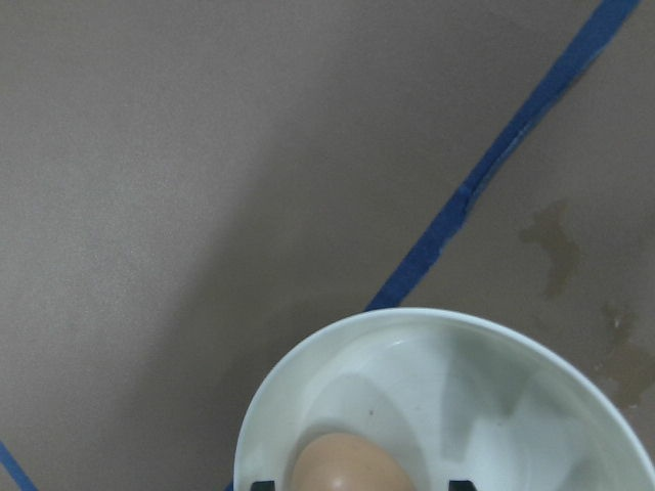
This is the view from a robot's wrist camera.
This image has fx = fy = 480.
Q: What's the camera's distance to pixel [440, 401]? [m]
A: Estimated at 0.177 m.
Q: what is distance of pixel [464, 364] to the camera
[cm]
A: It's 17.3 cm away.
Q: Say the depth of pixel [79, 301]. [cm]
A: 24.9 cm.
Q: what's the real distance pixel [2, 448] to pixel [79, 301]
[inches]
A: They're about 4.4 in apart.
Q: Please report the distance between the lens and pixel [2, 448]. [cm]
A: The camera is 27.7 cm from pixel [2, 448].
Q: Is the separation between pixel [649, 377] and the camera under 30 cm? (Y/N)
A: Y
